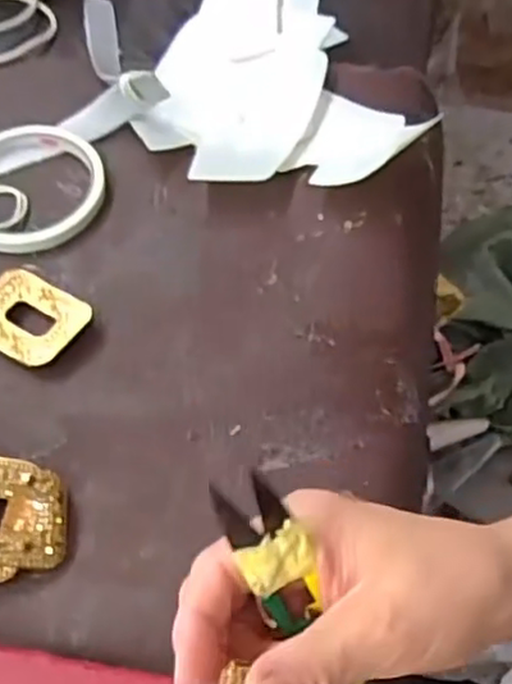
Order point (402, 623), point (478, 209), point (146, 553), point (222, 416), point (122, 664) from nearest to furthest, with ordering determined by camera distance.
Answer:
point (402, 623)
point (122, 664)
point (146, 553)
point (222, 416)
point (478, 209)

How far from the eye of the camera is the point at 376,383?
386 millimetres

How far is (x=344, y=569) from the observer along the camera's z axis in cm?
24.2

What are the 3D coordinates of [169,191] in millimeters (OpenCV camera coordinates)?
(-51, -86, 462)

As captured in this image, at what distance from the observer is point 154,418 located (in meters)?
0.37

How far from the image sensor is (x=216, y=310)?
0.42 m

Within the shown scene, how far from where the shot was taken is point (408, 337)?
1.342 feet

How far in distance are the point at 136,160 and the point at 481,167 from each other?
1.11 meters

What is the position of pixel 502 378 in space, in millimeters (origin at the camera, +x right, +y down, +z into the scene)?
(303, 49, 971)

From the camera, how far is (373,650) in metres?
0.23

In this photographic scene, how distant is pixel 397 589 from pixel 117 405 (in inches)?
7.35

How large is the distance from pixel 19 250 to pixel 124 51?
182 mm

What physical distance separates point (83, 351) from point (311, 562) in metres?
0.20

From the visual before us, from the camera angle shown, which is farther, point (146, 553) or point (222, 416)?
point (222, 416)

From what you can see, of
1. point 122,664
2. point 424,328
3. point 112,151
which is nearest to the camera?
point 122,664

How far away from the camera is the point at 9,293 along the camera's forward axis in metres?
0.41

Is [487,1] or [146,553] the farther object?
[487,1]

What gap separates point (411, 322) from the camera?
1.364ft

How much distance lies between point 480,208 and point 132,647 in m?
1.26

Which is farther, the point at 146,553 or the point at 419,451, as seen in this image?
the point at 419,451

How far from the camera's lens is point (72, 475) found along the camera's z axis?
359mm

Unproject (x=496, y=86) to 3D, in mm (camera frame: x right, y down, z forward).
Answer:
(452, -475, 1571)

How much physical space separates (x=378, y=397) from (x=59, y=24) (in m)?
0.37
